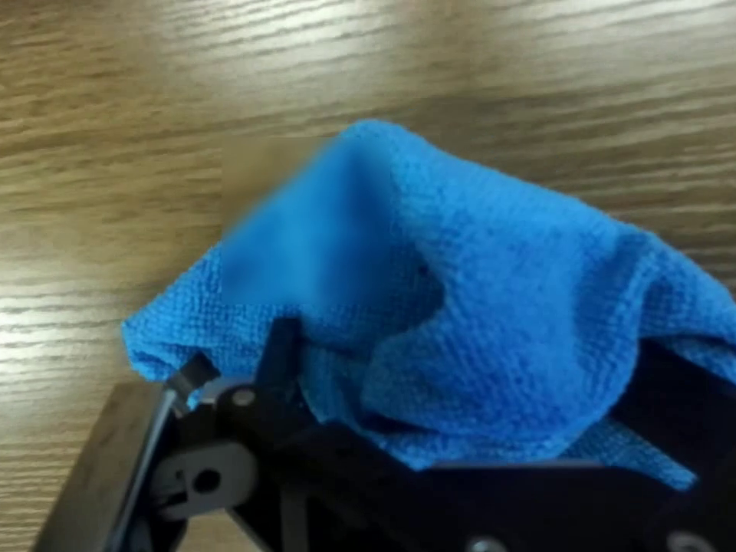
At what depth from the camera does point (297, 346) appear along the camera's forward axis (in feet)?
0.465

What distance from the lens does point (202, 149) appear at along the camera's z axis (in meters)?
0.157

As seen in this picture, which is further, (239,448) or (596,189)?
(596,189)

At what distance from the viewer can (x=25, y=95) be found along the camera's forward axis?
160 mm

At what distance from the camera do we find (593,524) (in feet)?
0.272

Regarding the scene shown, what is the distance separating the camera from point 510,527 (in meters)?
0.076

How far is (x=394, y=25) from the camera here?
14.4 cm

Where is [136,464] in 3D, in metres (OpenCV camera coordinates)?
(-0.038, 0.031, 0.092)

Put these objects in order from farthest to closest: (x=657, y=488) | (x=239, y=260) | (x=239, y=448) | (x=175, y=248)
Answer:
(x=175, y=248)
(x=239, y=260)
(x=239, y=448)
(x=657, y=488)

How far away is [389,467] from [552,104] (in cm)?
10.3

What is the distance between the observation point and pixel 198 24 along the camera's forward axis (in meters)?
0.150

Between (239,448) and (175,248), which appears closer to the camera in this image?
(239,448)

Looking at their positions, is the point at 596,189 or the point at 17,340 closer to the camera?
the point at 596,189

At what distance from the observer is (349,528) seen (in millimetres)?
81

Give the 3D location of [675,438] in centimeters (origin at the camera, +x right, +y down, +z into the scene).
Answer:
(6.8, 3.6, 12.5)

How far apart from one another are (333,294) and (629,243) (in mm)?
66

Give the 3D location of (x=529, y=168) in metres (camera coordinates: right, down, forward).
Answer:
(0.042, -0.028, 0.148)

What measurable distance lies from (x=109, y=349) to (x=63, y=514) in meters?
0.099

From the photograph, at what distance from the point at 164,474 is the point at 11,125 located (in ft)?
0.399

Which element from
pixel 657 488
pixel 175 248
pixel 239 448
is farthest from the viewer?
pixel 175 248

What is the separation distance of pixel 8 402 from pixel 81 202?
0.074 meters

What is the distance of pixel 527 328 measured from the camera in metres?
0.114

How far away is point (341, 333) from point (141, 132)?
0.082 m
